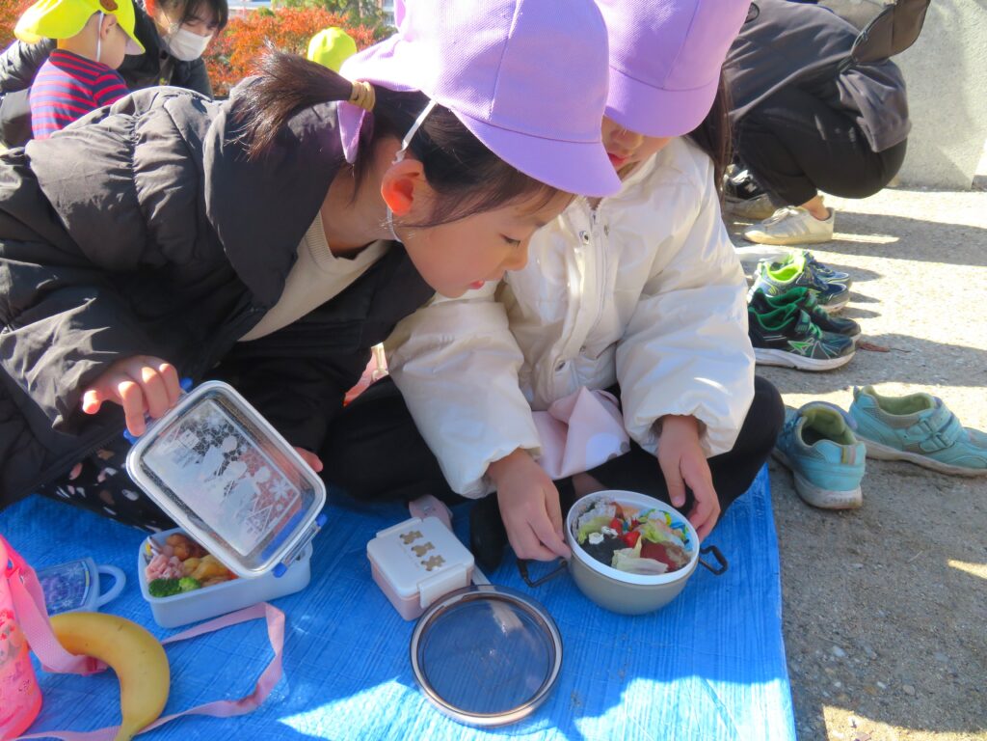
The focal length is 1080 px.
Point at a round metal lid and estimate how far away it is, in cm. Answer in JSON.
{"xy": [486, 655], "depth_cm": 91.4}
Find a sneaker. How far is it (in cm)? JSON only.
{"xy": [795, 341], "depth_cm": 149.8}
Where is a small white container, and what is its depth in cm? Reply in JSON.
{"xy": [222, 590], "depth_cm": 92.1}
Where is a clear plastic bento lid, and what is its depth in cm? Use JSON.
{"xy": [229, 480], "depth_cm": 89.0}
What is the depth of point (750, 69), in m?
1.82
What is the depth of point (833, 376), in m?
1.49
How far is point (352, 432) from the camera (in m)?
1.09
